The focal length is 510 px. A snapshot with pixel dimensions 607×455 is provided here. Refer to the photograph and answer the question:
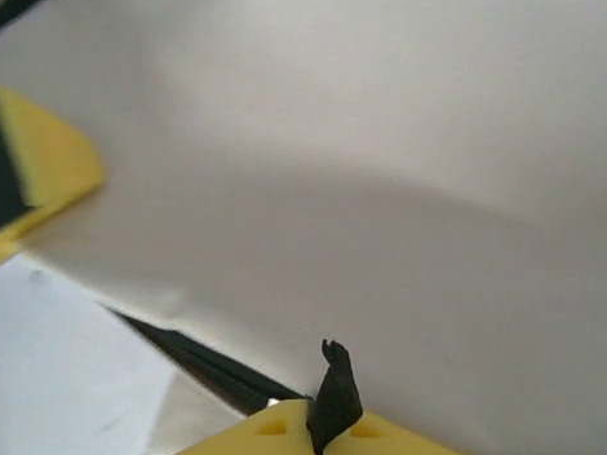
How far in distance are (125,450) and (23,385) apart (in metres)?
0.072

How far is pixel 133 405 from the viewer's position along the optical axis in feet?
0.820

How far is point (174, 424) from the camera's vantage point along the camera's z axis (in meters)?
0.241

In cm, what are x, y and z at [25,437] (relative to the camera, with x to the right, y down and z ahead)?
(-15.2, 11.5, 27.3)

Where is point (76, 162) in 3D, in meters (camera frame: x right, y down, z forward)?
(-0.074, -0.021, 0.167)

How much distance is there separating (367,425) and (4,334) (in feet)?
0.878

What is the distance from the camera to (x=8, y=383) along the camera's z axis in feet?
0.912

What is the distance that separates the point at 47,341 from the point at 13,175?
161 millimetres

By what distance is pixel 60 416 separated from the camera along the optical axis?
265 mm

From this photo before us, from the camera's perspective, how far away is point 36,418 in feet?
0.888

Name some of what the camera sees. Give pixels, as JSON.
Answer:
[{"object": "backpack", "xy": [421, 172]}]

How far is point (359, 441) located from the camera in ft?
0.242

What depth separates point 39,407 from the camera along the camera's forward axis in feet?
0.886

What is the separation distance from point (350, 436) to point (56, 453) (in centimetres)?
25.2

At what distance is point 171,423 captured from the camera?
242mm
